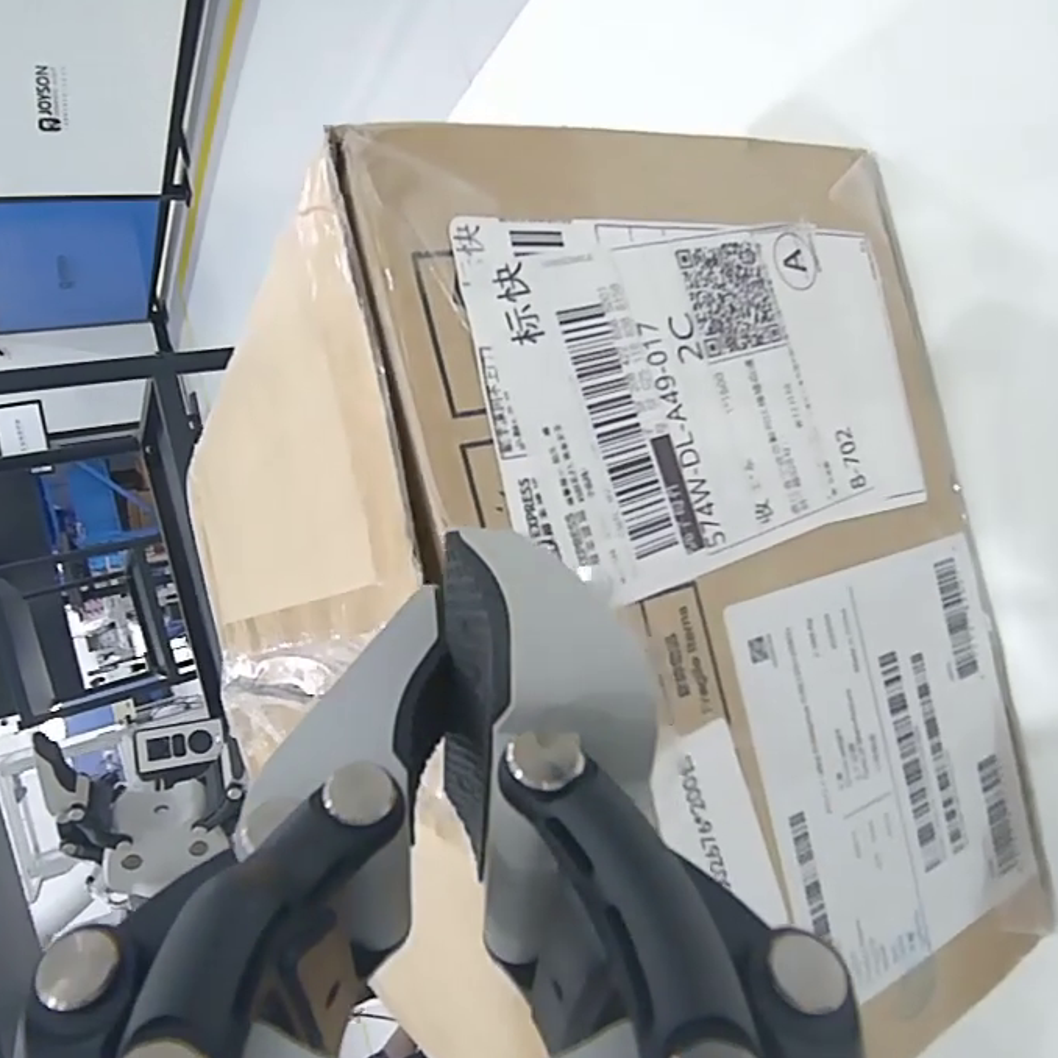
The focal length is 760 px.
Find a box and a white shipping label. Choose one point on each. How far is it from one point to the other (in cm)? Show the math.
Box: pixel (660, 358), depth ≈ 17.4 cm
White shipping label: pixel (868, 678), depth ≈ 19.3 cm
Offset across the image ≈ 9.7 cm
Depth offset = 19.3 − 17.4 = 1.9 cm
Distance = √(offset across the image² + depth offset²) = √(9.7² + 1.9²) = 9.9 cm
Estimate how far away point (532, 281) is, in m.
0.162
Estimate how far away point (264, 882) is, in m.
0.075
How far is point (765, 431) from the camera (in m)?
0.185
